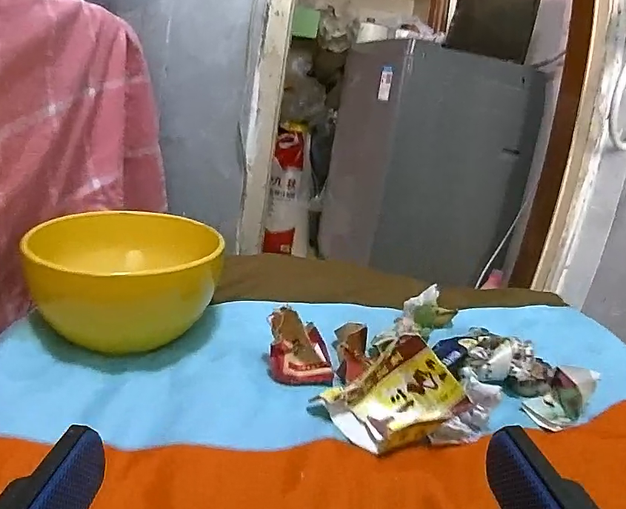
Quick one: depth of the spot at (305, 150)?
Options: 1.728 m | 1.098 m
1.728 m
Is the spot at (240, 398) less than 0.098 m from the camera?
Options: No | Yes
No
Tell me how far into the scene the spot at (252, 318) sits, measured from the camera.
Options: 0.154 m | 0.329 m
0.329 m
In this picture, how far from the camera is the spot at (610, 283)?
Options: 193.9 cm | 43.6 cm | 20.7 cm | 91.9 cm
91.9 cm
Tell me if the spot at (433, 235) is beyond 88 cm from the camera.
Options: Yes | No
Yes
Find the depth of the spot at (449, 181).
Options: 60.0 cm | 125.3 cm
125.3 cm
